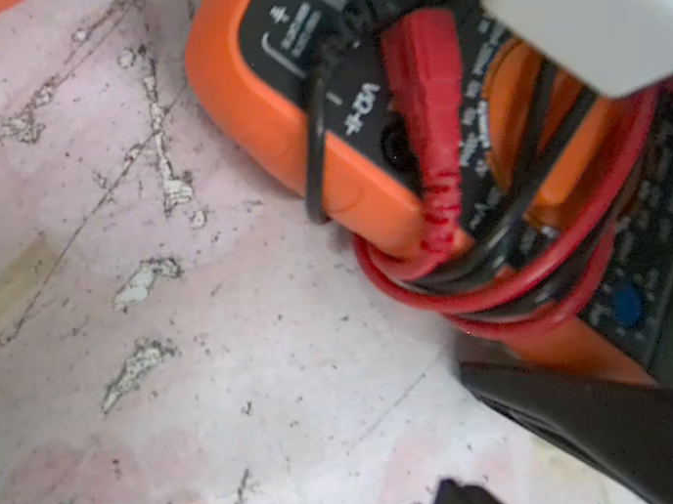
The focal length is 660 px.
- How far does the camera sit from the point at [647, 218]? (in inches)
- Around 7.1 in.
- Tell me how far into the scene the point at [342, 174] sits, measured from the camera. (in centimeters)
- Roughly 14.1 cm from the viewpoint.
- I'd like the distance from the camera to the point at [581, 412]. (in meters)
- Its depth is about 0.163 m.
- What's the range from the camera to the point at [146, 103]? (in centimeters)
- Approximately 15.2 cm.
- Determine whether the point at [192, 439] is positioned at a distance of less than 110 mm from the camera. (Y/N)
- N
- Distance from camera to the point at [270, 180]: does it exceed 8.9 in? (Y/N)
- N
